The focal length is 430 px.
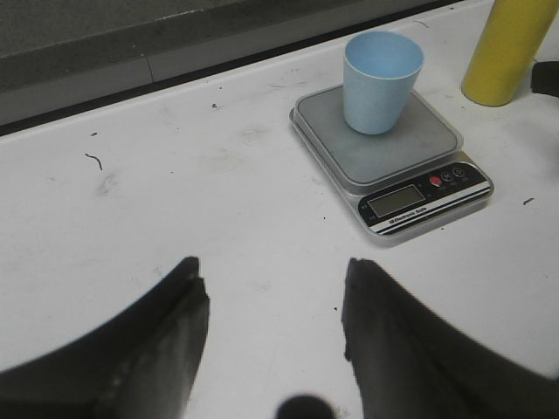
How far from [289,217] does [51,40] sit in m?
0.318

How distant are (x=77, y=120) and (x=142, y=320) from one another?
50.4 cm

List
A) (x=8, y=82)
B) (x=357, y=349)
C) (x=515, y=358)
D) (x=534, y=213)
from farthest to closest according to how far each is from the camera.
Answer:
(x=8, y=82)
(x=534, y=213)
(x=515, y=358)
(x=357, y=349)

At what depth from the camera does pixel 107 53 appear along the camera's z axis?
494 millimetres

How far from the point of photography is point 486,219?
0.433 m

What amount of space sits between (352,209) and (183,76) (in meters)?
0.302

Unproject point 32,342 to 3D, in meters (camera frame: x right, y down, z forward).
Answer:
(-0.205, 0.127, 0.358)

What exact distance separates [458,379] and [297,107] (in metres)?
0.435

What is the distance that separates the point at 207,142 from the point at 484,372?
457mm

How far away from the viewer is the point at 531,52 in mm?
494

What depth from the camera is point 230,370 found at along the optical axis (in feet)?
1.127

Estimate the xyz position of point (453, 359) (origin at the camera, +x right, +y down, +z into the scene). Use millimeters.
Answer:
(29, 29, 73)

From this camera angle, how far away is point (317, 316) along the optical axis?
0.371m

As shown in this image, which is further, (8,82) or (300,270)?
(8,82)

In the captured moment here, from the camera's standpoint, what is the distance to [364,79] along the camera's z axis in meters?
0.391

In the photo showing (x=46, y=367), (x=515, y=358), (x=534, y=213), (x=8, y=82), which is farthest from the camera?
(x=8, y=82)

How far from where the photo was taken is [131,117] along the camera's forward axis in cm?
52.9

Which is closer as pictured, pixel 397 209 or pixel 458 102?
pixel 397 209

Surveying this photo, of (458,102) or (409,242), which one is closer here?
(409,242)

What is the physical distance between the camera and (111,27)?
47.8 centimetres

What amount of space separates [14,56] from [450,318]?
496mm

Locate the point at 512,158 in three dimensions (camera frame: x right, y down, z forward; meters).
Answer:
(0.261, -0.036, 0.485)

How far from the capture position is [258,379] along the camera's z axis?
340mm
